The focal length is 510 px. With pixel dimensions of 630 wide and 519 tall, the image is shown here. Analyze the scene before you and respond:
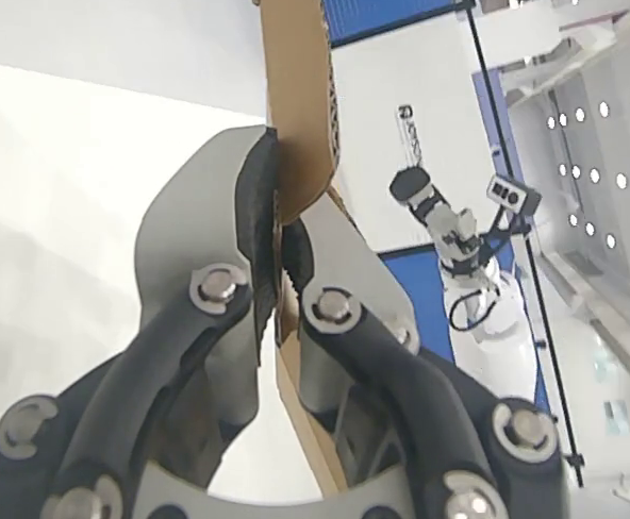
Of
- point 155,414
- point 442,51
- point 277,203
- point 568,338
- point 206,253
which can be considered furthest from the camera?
point 568,338

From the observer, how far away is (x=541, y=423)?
7.8cm

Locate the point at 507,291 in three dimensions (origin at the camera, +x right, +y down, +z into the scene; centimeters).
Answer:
(27.2, 4.4, 75.4)

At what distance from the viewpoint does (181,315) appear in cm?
8.3

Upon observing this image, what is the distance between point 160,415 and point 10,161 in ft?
0.83

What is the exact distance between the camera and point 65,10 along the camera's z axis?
3.944 ft

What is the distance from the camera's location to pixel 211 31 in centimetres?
206.0

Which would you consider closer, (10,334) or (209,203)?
(209,203)

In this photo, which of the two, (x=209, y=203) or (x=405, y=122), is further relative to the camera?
(x=405, y=122)

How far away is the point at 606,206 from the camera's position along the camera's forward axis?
21.377 ft

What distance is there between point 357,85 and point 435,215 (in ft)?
9.08

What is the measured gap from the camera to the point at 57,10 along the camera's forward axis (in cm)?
117.2

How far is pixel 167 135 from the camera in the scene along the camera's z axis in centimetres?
43.5

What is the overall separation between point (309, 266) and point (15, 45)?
1240 millimetres

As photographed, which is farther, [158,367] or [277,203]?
[277,203]

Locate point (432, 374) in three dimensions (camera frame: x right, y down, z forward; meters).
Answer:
(0.018, 0.017, 0.082)

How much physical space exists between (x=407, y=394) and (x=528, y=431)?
0.057 ft

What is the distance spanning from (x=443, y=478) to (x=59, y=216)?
0.969ft

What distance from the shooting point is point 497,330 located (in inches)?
29.39

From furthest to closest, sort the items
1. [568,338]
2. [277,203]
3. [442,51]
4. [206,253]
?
1. [568,338]
2. [442,51]
3. [277,203]
4. [206,253]

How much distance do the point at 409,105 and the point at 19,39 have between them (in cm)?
252.1

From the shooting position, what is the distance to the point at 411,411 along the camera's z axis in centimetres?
7.6

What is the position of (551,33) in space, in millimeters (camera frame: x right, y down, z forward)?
(2335, -2192, 4797)
